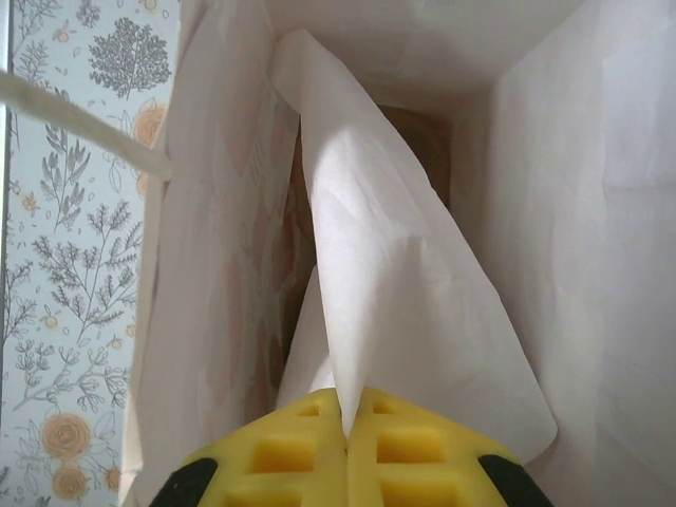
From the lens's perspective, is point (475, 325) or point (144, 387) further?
point (475, 325)

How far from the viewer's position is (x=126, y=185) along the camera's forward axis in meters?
0.327

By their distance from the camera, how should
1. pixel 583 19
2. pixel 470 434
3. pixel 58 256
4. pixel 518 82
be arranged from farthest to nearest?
pixel 58 256 > pixel 518 82 > pixel 583 19 > pixel 470 434

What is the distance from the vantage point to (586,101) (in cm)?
13.8

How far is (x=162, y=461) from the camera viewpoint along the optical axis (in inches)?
3.60

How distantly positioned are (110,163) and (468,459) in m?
0.348

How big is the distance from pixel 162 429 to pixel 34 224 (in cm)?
31.6

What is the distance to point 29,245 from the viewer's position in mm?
326

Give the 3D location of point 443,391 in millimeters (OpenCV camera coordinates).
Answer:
(35, 47, 140)

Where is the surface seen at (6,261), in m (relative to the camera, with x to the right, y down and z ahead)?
(-0.268, 0.007, 0.326)

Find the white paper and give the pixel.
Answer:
(401, 296)

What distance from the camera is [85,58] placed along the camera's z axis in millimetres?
319

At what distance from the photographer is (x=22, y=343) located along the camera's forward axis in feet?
1.088

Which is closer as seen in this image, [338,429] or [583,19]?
[338,429]

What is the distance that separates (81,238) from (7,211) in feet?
0.198

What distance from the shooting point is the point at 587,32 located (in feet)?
0.452

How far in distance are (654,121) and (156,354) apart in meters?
0.140

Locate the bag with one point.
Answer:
(592, 211)

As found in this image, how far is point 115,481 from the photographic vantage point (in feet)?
1.129
